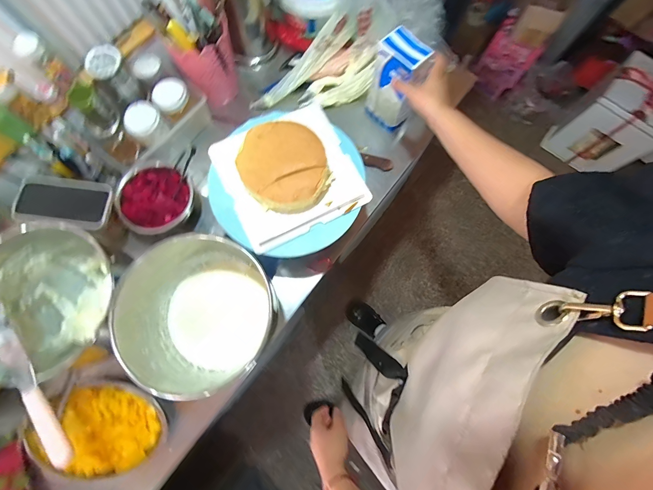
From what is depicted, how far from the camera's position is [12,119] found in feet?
1.869

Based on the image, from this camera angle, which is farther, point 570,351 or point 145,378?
point 145,378

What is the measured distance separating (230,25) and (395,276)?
113.6cm

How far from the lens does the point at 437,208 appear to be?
1.549 metres

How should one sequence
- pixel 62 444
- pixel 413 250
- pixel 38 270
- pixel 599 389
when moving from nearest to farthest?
pixel 599 389 → pixel 62 444 → pixel 38 270 → pixel 413 250

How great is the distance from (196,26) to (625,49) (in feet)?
6.977

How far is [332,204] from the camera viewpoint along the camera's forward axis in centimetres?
56.3

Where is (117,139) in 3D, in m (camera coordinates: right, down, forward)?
(-0.456, -0.230, 0.669)

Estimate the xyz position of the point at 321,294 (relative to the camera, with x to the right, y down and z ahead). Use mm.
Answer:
(-25, 227, 1416)

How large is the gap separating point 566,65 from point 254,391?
2174 mm

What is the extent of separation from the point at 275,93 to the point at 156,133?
29.5cm

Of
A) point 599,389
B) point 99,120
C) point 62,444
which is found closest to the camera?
point 599,389

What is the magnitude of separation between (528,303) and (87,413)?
29.22 inches

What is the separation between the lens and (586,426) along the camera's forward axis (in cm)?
16.0

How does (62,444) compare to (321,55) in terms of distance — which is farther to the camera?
(321,55)

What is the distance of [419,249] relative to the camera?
150.0 cm

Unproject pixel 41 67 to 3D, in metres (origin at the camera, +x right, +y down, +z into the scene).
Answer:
(-0.518, -0.322, 0.559)

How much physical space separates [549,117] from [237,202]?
69.70 inches

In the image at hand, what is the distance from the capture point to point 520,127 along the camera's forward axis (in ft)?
5.564

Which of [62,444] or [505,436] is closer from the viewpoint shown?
[505,436]

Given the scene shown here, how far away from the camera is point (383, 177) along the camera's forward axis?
0.747 m

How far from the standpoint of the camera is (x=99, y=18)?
0.612 meters

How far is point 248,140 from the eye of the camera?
54.0 cm
